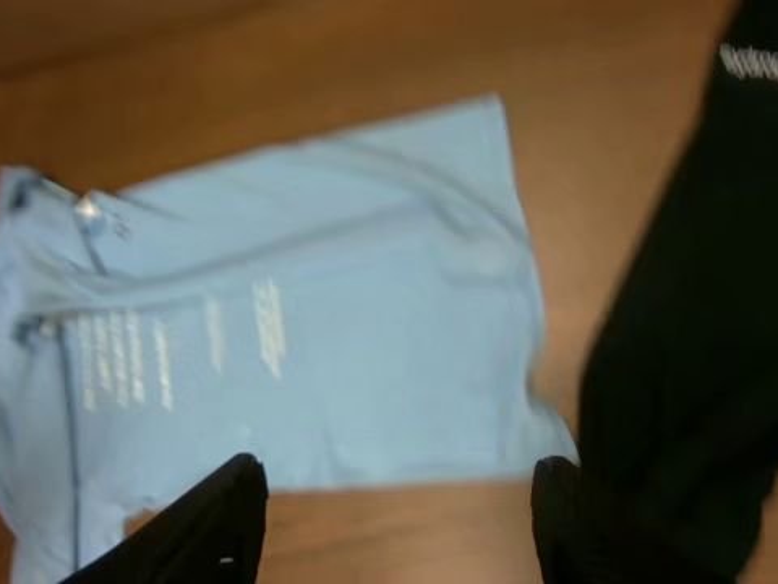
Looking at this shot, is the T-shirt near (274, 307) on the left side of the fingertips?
Yep
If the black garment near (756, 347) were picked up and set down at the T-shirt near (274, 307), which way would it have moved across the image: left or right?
Left
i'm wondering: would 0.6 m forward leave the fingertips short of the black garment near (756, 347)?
Nope
